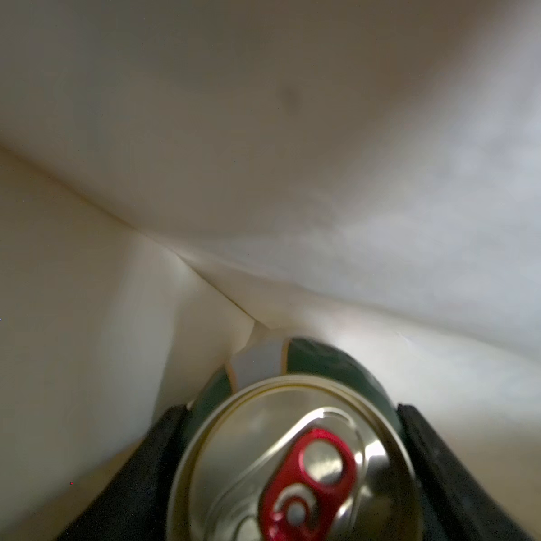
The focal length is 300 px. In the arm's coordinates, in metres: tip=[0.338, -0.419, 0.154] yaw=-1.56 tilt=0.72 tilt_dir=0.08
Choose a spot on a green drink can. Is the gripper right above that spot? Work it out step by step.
Green drink can: pixel (295, 468)
Going straight down, the gripper lands at: (293, 428)
Offset right in the picture ≈ 0.001 m
Offset up in the picture ≈ -0.001 m
Picture right, in the arm's axes = (cos(yaw), sin(yaw)) = (cos(-1.56), sin(-1.56)) = (0.011, -1.000)
Picture up, in the arm's axes = (-sin(yaw), cos(yaw)) = (1.000, 0.011)
Move = offset right × picture right + offset up × picture up = 0.001 × (0.011, -1.000) + (-0.001) × (1.000, 0.011) = (-0.001, -0.001) m
New position = tip + move = (0.338, -0.419) + (-0.001, -0.001) = (0.337, -0.420) m
Length of the move = √((-0.001)² + (-0.001)²) = 0.001 m
Lined up (within 0.02 m)? 0.001 < 0.02, so yes
